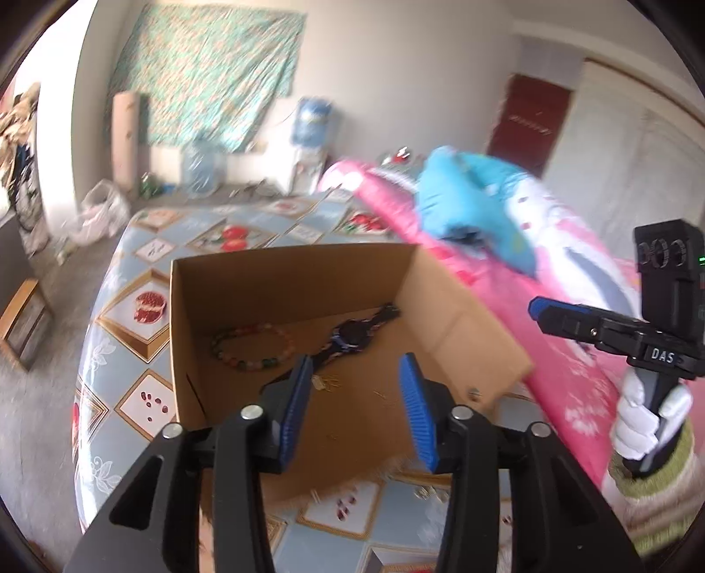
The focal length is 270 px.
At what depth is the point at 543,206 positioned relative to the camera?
0.589 metres

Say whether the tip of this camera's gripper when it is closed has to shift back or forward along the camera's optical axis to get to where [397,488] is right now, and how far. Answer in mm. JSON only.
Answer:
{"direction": "forward", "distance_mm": 85}

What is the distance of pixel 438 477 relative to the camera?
0.757 ft

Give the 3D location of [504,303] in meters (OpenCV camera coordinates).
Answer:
(0.292, 0.013, 0.463)

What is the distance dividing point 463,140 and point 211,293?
301.1cm

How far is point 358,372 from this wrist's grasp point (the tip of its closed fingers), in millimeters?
193

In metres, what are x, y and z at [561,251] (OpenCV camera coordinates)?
(0.517, -0.114, 0.519)

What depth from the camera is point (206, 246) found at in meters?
0.426

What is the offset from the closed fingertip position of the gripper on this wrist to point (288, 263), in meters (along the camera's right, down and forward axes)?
(-0.068, -0.071, 0.152)

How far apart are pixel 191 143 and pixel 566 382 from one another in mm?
2167

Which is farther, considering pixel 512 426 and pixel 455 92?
pixel 455 92

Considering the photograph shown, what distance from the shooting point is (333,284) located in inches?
13.14

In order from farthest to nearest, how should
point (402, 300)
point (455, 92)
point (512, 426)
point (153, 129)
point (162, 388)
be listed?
point (455, 92)
point (153, 129)
point (402, 300)
point (512, 426)
point (162, 388)

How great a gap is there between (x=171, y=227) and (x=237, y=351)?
0.342 m

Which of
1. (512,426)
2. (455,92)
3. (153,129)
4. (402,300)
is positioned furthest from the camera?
(455,92)

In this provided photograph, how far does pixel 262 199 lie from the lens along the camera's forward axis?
1.757 metres

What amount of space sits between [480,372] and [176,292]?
1.077 feet

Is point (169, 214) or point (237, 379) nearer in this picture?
point (237, 379)

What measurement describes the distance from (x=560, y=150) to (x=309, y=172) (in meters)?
2.439

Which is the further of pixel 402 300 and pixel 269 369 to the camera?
pixel 402 300

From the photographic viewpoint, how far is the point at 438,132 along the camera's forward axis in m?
2.216

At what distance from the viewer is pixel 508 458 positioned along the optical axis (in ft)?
0.207

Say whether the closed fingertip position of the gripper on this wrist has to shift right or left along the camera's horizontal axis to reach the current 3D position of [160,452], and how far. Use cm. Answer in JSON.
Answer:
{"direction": "left", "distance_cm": 5.8}

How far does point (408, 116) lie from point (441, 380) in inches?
95.68

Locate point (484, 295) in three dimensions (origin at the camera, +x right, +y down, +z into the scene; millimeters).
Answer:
(252, -2, 473)

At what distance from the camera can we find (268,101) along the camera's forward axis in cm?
152.5

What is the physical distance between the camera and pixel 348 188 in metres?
0.794
